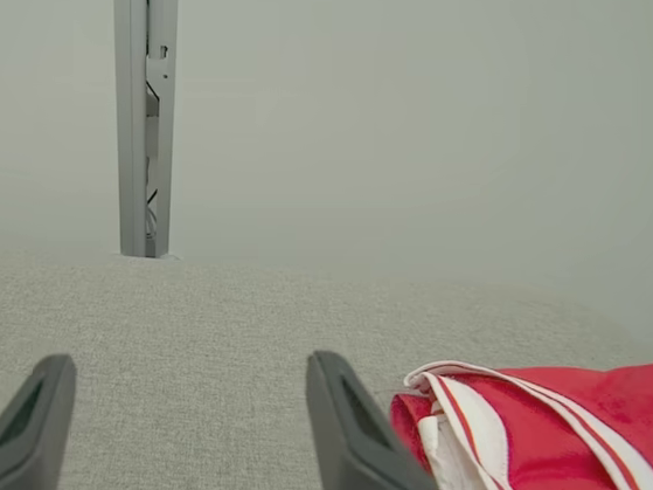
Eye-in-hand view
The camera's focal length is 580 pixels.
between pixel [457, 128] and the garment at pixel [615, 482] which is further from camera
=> Pixel [457, 128].
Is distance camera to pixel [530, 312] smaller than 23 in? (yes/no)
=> Yes.
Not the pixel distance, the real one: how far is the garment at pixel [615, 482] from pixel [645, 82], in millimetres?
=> 597 mm.
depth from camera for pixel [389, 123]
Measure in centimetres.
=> 71.2 cm.
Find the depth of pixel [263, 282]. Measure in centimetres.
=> 42.2 cm.
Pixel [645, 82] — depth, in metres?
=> 0.730 m.
